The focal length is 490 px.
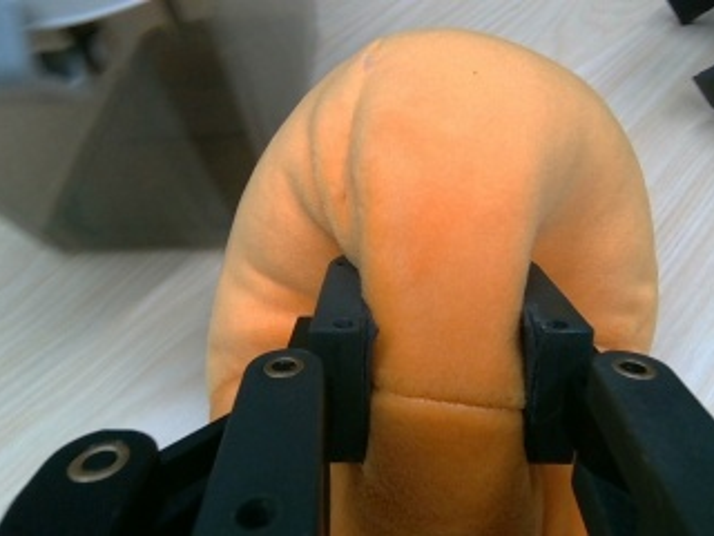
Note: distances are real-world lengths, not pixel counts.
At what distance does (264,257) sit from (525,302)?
0.062 m

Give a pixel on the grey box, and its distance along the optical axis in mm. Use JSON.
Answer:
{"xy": [59, 144], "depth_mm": 174}

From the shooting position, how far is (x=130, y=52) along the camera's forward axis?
14.2cm

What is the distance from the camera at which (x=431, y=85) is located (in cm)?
8.8

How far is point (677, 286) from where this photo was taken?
7.51 inches

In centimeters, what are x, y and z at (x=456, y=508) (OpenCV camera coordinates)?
(1.7, 4.2, 8.3)

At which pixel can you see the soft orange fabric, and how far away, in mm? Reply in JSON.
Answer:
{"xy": [451, 190], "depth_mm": 84}

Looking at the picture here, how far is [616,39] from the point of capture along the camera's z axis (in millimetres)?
278

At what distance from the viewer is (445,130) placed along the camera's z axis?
0.085m

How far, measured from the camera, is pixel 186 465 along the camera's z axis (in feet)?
0.221

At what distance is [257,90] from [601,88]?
188mm

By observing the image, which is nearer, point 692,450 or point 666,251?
point 692,450

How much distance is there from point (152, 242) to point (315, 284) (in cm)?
14.2

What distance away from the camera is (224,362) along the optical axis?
130 mm

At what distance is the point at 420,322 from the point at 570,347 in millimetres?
25

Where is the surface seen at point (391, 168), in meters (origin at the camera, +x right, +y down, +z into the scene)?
(0.006, -0.017, 0.085)

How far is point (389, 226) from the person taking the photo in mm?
85

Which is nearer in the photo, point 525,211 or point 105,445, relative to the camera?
point 105,445

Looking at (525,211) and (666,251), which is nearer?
(525,211)
